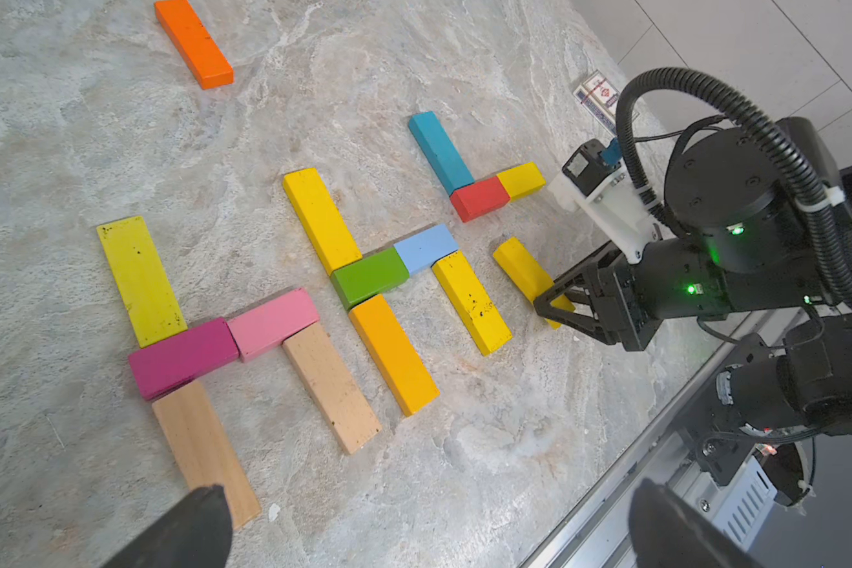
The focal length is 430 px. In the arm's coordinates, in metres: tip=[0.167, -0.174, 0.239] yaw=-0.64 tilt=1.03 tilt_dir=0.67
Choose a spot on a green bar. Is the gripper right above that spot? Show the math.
Green bar: at (374, 274)
Spot straight below the gripper: (297, 508)
Offset right in the picture ≈ 0.038 m
Offset up in the picture ≈ 0.159 m
Picture right, in the arm's axes = (cos(yaw), sin(yaw)) = (cos(-0.64), sin(-0.64)) = (0.802, -0.597)
Picture up, in the arm's axes = (-sin(yaw), cos(yaw)) = (0.597, 0.802)
Move = offset right × picture right + offset up × picture up = 0.038 × (0.802, -0.597) + 0.159 × (0.597, 0.802) = (0.125, 0.105) m
New position = tip + move = (0.167, -0.174) + (0.125, 0.105) = (0.292, -0.069) m
Length of the move = √(0.125² + 0.105²) = 0.163 m
Lined up (within 0.02 m)? 0.163 ≥ 0.02, so no
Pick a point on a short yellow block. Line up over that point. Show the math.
Short yellow block: at (465, 290)
Spot straight below the gripper: (297, 508)
Offset right in the picture ≈ 0.122 m
Offset up in the picture ≈ 0.158 m
Picture right, in the arm's axes = (cos(yaw), sin(yaw)) = (cos(-0.64), sin(-0.64)) = (0.802, -0.597)
Picture up, in the arm's axes = (-sin(yaw), cos(yaw)) = (0.597, 0.802)
Move = offset right × picture right + offset up × picture up = 0.122 × (0.802, -0.597) + 0.158 × (0.597, 0.802) = (0.192, 0.054) m
New position = tip + move = (0.167, -0.174) + (0.192, 0.054) = (0.359, -0.120) m
Length of the move = √(0.192² + 0.054²) = 0.199 m
Lined up already (within 0.02 m)? 0.199 ≥ 0.02, so no
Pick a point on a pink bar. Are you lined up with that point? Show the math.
Pink bar: at (276, 320)
Spot straight below the gripper: (297, 508)
Offset right in the picture ≈ -0.032 m
Offset up in the picture ≈ 0.112 m
Picture right, in the arm's axes = (cos(yaw), sin(yaw)) = (cos(-0.64), sin(-0.64)) = (0.802, -0.597)
Picture up, in the arm's axes = (-sin(yaw), cos(yaw)) = (0.597, 0.802)
Move = offset right × picture right + offset up × picture up = -0.032 × (0.802, -0.597) + 0.112 × (0.597, 0.802) = (0.041, 0.109) m
New position = tip + move = (0.167, -0.174) + (0.041, 0.109) = (0.208, -0.065) m
Length of the move = √(0.041² + 0.109²) = 0.116 m
Lined up (within 0.02 m)? 0.116 ≥ 0.02, so no
